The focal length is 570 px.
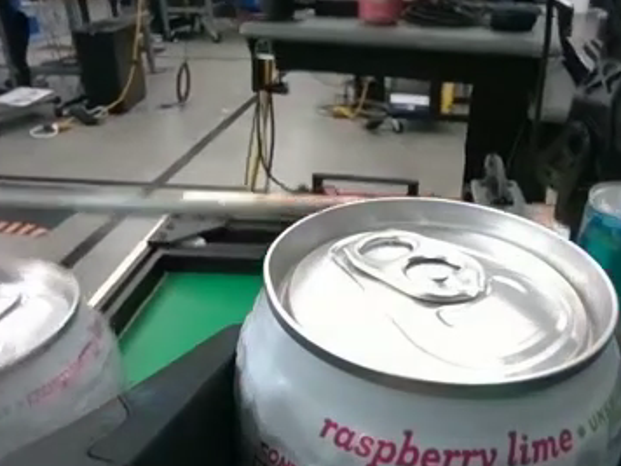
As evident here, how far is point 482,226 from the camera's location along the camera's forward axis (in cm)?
9.8

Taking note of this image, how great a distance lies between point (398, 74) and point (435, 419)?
0.776 meters

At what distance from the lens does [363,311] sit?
8.0cm

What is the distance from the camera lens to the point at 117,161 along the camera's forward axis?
10.108 feet

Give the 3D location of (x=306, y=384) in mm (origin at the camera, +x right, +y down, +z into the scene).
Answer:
(0, 20, 73)

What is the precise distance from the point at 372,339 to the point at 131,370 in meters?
0.341

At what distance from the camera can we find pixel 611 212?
27.4cm

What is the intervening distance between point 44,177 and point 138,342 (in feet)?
9.098

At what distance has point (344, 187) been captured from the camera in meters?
1.645

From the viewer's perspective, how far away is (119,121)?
3707mm

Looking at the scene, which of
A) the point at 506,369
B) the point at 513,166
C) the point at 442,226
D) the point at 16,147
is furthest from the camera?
the point at 16,147

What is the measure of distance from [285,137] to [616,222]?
3.116 metres

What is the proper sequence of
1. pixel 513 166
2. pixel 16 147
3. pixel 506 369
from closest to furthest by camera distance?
pixel 506 369 < pixel 513 166 < pixel 16 147

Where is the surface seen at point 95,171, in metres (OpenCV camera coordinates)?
(-1.068, -0.303, 2.960)

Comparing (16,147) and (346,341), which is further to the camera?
(16,147)

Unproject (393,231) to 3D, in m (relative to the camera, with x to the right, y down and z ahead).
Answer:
(0.014, 0.000, 0.097)

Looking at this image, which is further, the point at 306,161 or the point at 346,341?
the point at 306,161

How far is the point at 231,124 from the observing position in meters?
3.603

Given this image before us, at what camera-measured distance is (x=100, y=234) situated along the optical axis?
7.749ft

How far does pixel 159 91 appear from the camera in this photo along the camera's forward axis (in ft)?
14.138

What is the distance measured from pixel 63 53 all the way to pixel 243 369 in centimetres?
470.6

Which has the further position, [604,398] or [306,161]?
[306,161]

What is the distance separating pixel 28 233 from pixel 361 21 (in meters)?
1.979
